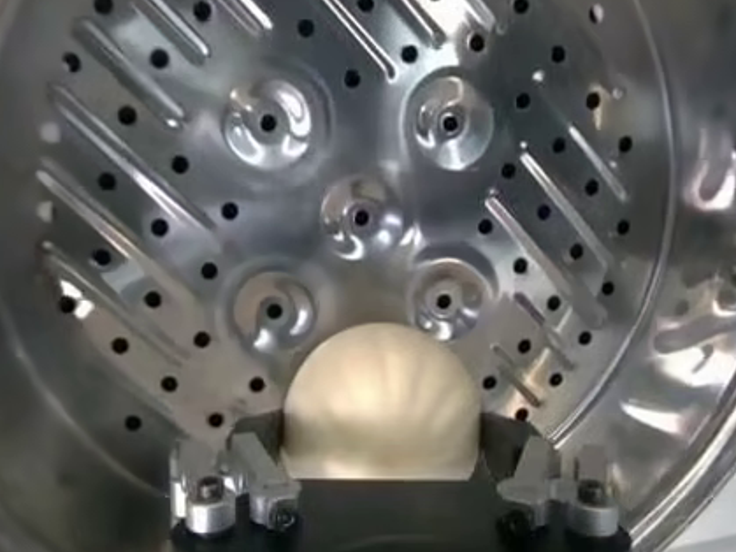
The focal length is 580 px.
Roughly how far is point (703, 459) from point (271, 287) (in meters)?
0.17

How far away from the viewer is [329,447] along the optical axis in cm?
20.7

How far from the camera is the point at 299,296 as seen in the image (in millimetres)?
224

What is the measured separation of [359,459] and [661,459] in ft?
0.36

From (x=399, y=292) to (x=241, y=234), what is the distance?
6.6cm

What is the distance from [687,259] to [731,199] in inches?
1.17

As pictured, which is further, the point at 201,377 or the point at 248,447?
the point at 201,377

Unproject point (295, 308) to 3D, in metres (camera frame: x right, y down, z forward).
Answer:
(-0.028, 0.013, 0.225)

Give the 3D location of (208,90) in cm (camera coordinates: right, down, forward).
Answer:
(-5.7, -6.6, 20.4)

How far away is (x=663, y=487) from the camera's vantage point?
0.655ft

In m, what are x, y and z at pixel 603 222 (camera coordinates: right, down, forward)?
(0.099, -0.023, 0.246)

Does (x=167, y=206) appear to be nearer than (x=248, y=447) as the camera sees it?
No

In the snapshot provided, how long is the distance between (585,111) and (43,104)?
20.2 centimetres

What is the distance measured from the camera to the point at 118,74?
0.645 ft

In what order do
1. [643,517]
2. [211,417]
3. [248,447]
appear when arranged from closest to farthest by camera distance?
[248,447]
[643,517]
[211,417]

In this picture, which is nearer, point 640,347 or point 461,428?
point 461,428

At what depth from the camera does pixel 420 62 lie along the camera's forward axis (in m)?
0.22

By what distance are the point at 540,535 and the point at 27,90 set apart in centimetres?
20.4

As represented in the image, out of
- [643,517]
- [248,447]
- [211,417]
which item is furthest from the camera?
[211,417]

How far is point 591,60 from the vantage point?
233 mm

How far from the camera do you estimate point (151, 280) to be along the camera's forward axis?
0.693 ft

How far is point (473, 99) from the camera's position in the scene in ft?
0.74

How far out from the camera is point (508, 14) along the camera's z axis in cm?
22.3
